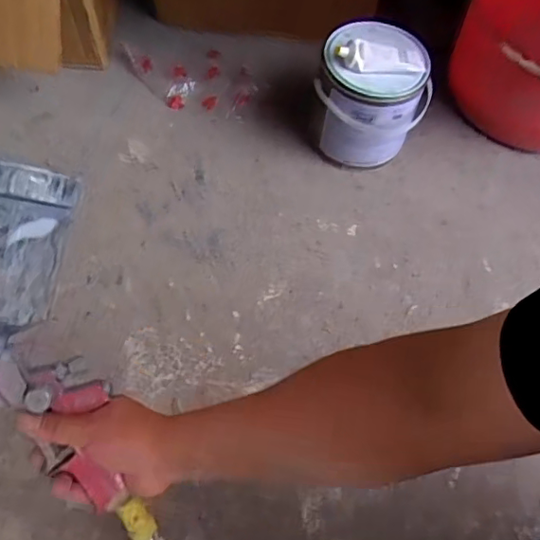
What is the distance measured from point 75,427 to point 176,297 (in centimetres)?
37.5

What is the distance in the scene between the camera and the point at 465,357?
0.392 m

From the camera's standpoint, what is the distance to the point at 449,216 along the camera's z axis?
0.944 metres

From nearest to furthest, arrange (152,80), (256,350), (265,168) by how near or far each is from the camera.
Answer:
(256,350) < (265,168) < (152,80)

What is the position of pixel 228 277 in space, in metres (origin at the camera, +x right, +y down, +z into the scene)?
(-0.058, 0.010, 0.821)

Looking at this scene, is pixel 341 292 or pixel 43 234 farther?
pixel 341 292

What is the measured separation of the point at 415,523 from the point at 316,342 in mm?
251

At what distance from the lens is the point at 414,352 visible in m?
0.418

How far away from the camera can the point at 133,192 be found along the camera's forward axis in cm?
91.3

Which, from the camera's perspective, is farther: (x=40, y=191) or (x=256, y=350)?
(x=256, y=350)

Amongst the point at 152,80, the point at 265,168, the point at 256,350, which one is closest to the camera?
the point at 256,350

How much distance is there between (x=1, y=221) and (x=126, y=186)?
51.2 centimetres

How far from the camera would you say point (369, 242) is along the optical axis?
0.893 meters

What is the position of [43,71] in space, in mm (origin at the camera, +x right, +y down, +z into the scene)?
(-368, -322, 945)

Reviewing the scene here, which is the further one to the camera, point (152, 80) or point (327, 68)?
point (152, 80)

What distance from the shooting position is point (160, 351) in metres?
0.762

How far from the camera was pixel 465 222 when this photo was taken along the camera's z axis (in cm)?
95.4

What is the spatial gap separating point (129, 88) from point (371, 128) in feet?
1.471

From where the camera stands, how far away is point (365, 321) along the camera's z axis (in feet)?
2.606

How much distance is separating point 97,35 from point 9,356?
2.243 feet

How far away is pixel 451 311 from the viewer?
2.714 ft

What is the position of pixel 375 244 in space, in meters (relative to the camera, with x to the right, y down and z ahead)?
(0.163, -0.039, 0.897)

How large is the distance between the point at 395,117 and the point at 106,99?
0.502 meters
